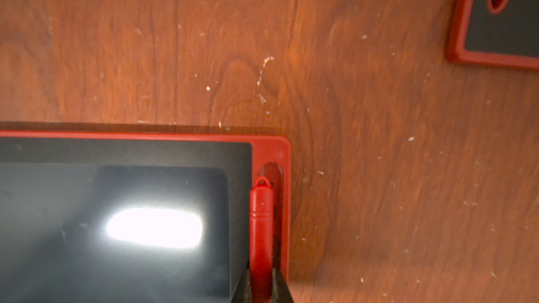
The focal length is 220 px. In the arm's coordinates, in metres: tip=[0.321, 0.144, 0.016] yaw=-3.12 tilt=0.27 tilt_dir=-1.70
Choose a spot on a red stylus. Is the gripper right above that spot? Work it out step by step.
Red stylus: at (261, 231)
Spot straight below the gripper: (265, 277)
Error right in the image ≈ -0.002 m
Error up in the image ≈ 0.028 m
Image right, in the arm's axes = (cos(yaw), sin(yaw)) = (cos(-3.12), sin(-3.12)) = (-1.000, -0.022)
Image up, in the arm's axes = (-sin(yaw), cos(yaw)) = (0.022, -1.000)
Move = error right · image right + error up · image up = -0.002 · (-1.000, -0.022) + 0.028 · (0.022, -1.000) = (0.003, -0.028) m
Goal = tip + move = (0.321, 0.144) + (0.003, -0.028) = (0.324, 0.116) m
Length of the move = √(0.003² + (-0.028)²) = 0.028 m
Lined up (within 0.02 m)? 0.028 ≥ 0.02, so no
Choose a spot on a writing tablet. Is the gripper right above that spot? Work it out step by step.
Writing tablet: at (60, 254)
Spot straight below the gripper: (265, 277)
Error right in the image ≈ -0.088 m
Error up in the image ≈ 0.012 m
Image right, in the arm's axes = (cos(yaw), sin(yaw)) = (cos(-3.12), sin(-3.12)) = (-1.000, -0.022)
Image up, in the arm's axes = (-sin(yaw), cos(yaw)) = (0.022, -1.000)
Move = error right · image right + error up · image up = -0.088 · (-1.000, -0.022) + 0.012 · (0.022, -1.000) = (0.088, -0.010) m
Goal = tip + move = (0.321, 0.144) + (0.088, -0.010) = (0.409, 0.134) m
Length of the move = √(0.088² + (-0.010)²) = 0.089 m
Lined up (within 0.02 m)? 0.089 ≥ 0.02, so no
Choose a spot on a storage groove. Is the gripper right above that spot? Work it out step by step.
Storage groove: at (273, 172)
Spot straight below the gripper: (265, 277)
Error right in the image ≈ 0.003 m
Error up in the image ≈ 0.047 m
Image right, in the arm's axes = (cos(yaw), sin(yaw)) = (cos(-3.12), sin(-3.12)) = (-1.000, -0.022)
Image up, in the arm's axes = (-sin(yaw), cos(yaw)) = (0.022, -1.000)
Move = error right · image right + error up · image up = 0.003 · (-1.000, -0.022) + 0.047 · (0.022, -1.000) = (-0.002, -0.047) m
Goal = tip + move = (0.321, 0.144) + (-0.002, -0.047) = (0.319, 0.097) m
Length of the move = √((-0.002)² + (-0.047)²) = 0.047 m
Lined up (within 0.02 m)? 0.047 ≥ 0.02, so no
